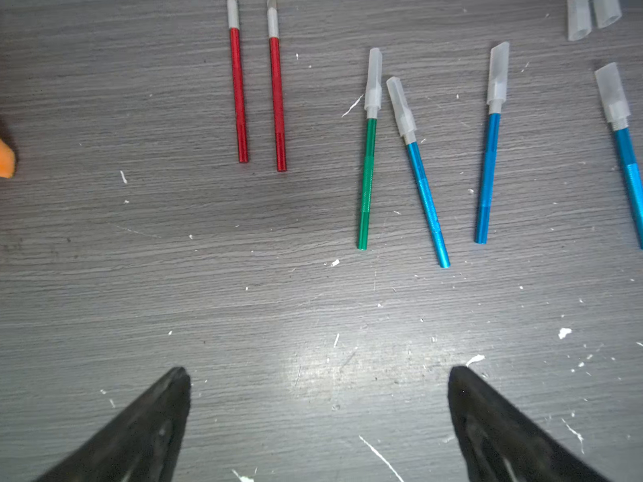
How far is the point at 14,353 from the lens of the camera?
0.205 meters

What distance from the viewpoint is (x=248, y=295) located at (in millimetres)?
212

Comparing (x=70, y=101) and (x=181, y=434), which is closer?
(x=181, y=434)

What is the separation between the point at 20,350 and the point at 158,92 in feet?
0.708

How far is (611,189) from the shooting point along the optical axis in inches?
8.76

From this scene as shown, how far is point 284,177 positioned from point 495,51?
0.617ft

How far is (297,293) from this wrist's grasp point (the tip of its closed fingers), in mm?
119

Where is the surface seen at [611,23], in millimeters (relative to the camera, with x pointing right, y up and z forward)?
(232, 164, 216)

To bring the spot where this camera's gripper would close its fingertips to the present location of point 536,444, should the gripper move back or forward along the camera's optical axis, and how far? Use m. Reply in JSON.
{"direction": "back", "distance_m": 0.031}

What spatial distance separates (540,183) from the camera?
8.65 inches

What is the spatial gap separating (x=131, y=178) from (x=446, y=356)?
0.281m

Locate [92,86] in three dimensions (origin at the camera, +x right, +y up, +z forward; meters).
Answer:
(-0.177, 0.112, 0.200)

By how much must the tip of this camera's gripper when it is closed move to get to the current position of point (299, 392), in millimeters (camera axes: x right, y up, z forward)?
(-15, -65, 120)

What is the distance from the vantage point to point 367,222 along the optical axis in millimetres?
209

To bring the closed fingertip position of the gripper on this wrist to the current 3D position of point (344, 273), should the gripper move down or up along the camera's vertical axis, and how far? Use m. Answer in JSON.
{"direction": "up", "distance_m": 0.023}

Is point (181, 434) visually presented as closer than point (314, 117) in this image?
Yes

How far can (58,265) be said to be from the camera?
0.204 m

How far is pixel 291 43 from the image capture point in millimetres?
206

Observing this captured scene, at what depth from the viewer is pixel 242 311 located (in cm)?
21.2

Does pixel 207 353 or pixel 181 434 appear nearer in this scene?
pixel 181 434

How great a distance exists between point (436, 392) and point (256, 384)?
143 mm

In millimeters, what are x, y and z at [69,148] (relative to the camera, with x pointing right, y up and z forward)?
(-195, 67, 201)

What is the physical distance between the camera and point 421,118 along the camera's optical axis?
214mm

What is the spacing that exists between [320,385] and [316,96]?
214mm

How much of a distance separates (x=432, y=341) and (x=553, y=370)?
0.102 meters
